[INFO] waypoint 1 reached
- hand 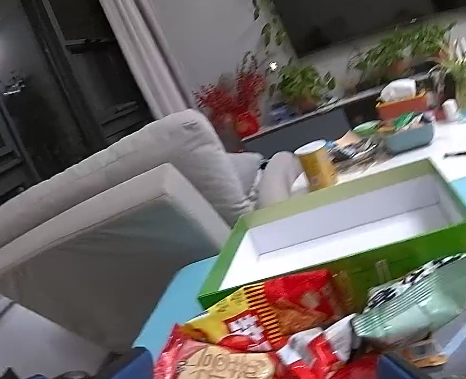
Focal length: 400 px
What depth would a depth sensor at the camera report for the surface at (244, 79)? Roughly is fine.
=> about 8 ft
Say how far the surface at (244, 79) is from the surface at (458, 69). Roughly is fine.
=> about 5 ft
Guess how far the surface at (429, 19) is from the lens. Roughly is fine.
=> about 7 ft
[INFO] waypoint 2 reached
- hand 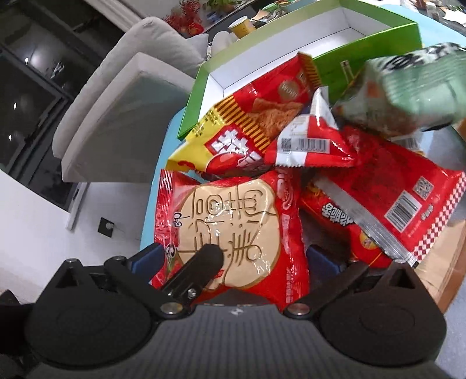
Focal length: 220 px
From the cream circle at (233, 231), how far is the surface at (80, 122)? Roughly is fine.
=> about 2 ft
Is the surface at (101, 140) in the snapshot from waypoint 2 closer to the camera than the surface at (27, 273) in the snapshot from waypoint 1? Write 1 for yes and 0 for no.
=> 1
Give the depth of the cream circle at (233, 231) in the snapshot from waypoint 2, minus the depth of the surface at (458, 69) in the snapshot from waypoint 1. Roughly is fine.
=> -3 ft
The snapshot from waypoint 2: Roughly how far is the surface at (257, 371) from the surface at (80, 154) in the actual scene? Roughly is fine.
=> about 2 ft
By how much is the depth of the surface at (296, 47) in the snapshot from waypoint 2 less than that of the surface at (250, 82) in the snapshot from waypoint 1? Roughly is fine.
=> 7 ft
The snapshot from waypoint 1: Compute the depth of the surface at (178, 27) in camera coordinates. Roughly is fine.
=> about 8 ft
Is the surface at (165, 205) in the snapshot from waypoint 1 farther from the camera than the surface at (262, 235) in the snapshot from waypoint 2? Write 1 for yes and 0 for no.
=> 1
